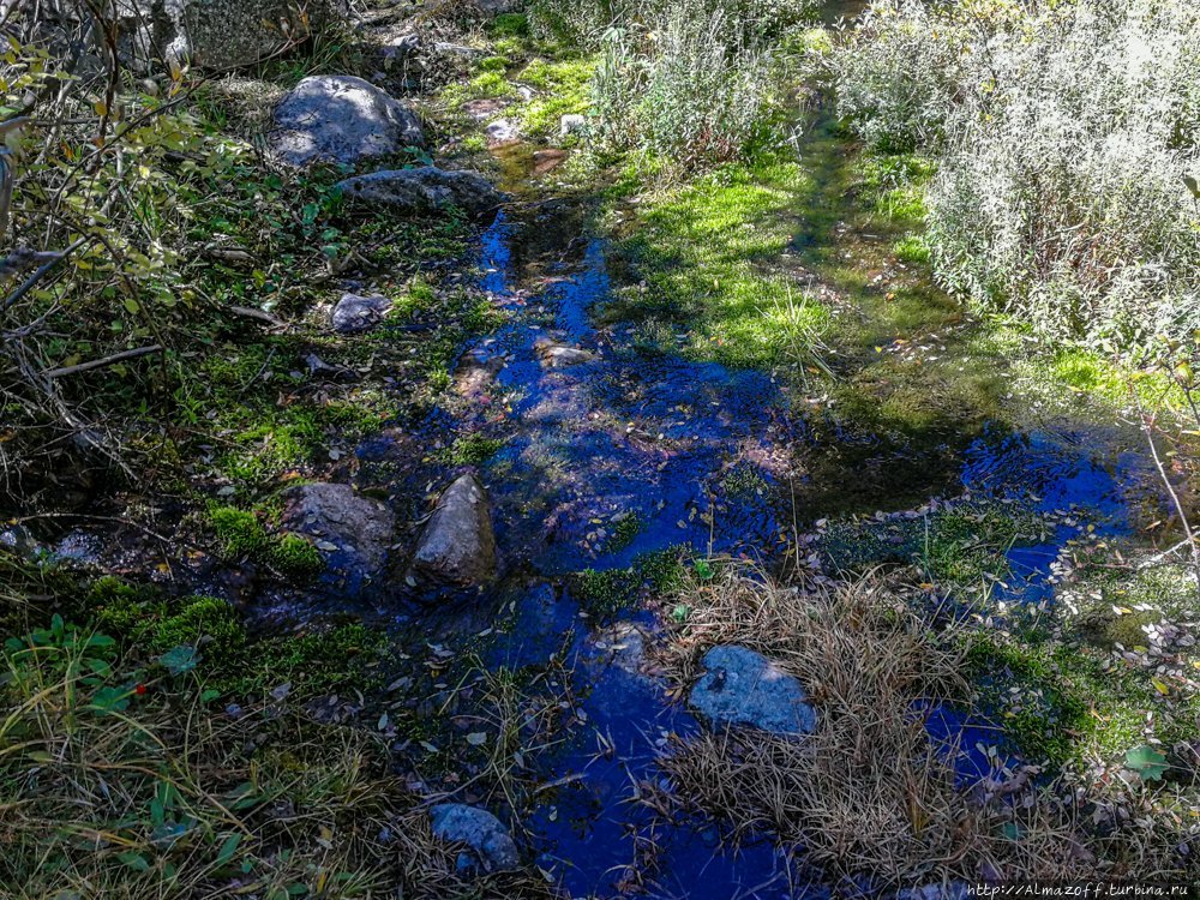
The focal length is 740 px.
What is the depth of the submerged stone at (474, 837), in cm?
302.0
